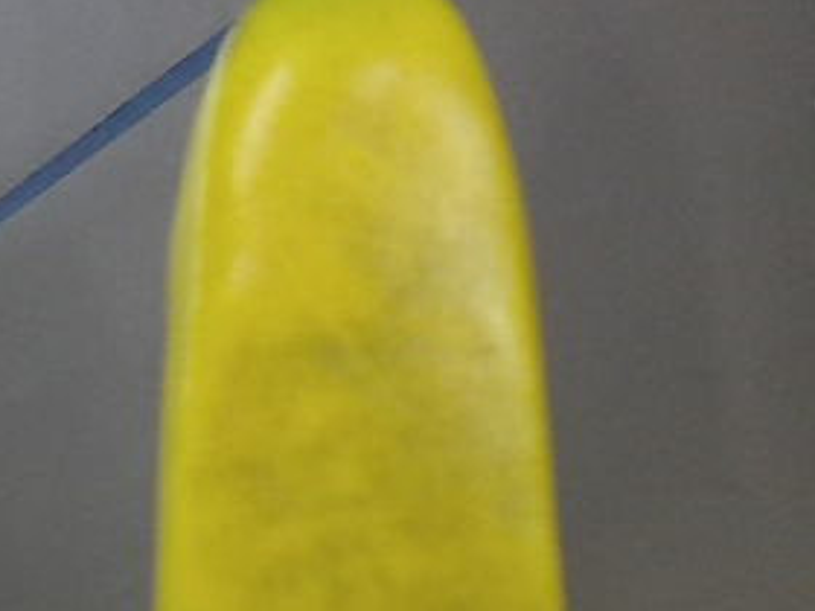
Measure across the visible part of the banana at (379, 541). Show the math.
True size ≈ 3.6 cm
Edge pixels: (161, 541), (557, 541)
Size in the image = 557 − 161 = 396 px
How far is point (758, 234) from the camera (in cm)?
29.0
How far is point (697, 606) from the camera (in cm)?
29.4
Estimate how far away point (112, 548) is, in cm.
46.8
